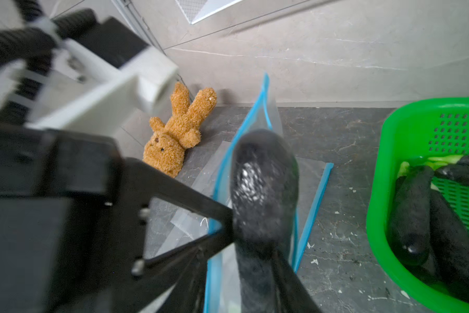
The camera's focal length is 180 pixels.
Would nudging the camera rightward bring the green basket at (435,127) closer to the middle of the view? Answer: yes
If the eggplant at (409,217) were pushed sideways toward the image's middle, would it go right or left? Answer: left
